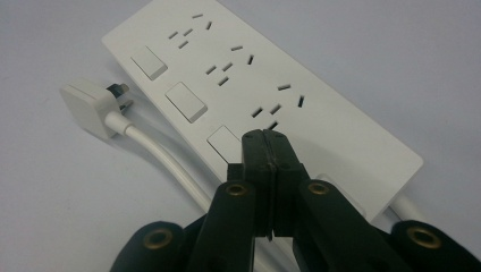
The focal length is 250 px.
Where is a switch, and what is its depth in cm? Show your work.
Location: (224, 141)
Opposite edges: (219, 154), (236, 138)
Apparent size = √((236 - 219)² + (154 - 138)²) = 23 px
Actual size ≈ 1.3 cm
Distance from the camera = focal length · actual size / apparent size = 250 · 1.3 / 23 = 14.1 cm
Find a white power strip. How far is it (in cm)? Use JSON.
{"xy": [267, 96], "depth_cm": 14.7}
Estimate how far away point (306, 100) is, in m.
0.143
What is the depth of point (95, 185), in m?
0.171
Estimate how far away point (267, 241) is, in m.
0.140
